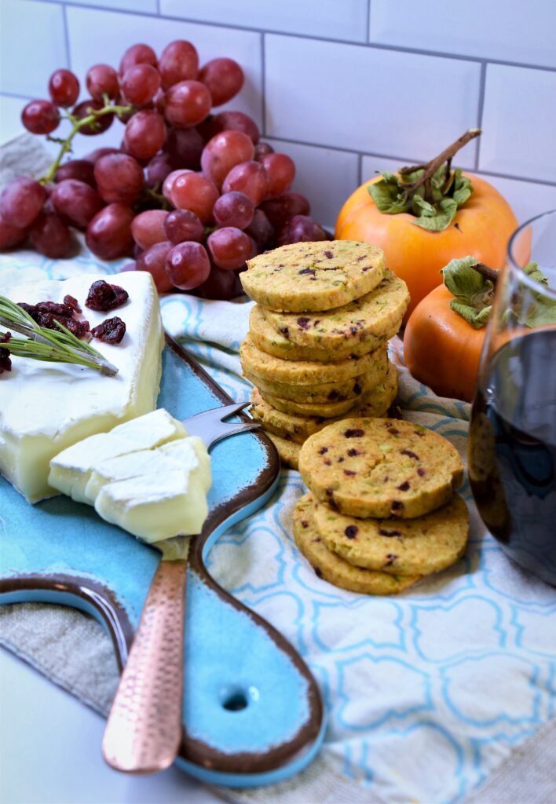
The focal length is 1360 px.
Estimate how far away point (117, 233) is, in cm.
55.3
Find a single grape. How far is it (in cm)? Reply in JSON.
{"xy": [225, 155], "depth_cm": 52.5}
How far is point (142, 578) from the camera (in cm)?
40.8
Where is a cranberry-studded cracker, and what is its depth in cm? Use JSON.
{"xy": [380, 468], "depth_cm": 41.8}
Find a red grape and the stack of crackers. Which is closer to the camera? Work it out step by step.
Red grape: at (231, 126), depth ≈ 55.7 cm
Stack of crackers: at (320, 337), depth ≈ 42.6 cm
Depths: 42.6 < 55.7
Closer to the camera: stack of crackers
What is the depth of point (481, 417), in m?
0.392
